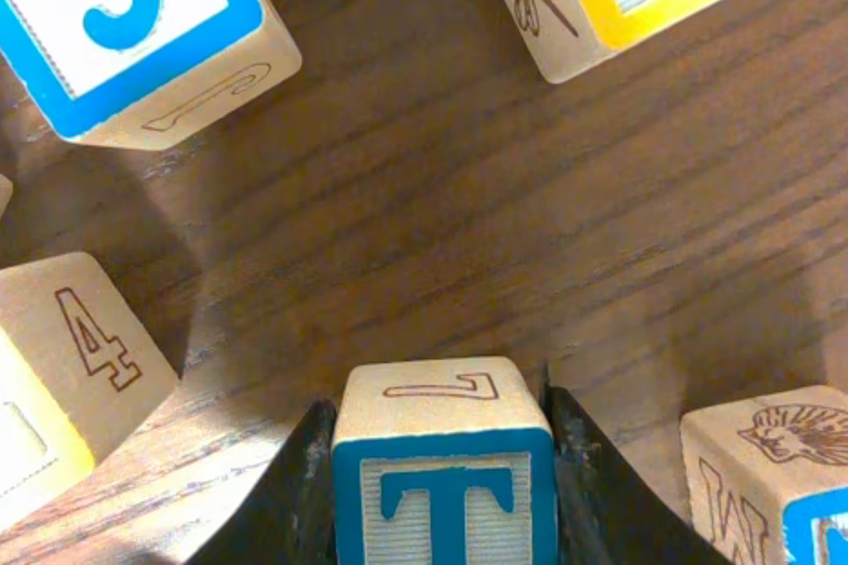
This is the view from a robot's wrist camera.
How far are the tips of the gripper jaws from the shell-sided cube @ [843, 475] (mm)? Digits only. 61
